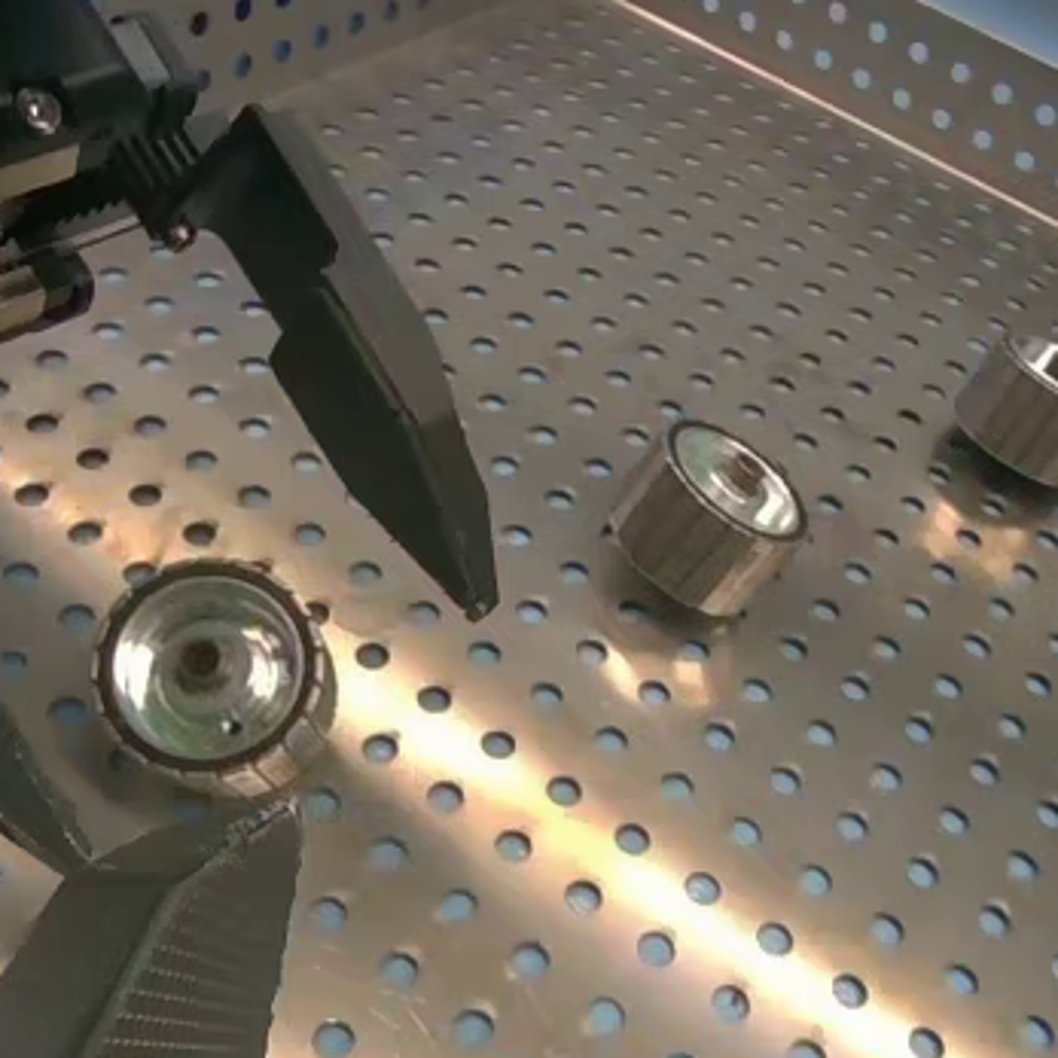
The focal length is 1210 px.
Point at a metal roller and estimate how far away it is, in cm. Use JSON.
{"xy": [705, 519], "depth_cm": 24.9}
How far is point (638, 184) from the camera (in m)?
0.389
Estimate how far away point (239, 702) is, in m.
0.210
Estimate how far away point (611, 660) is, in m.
0.264
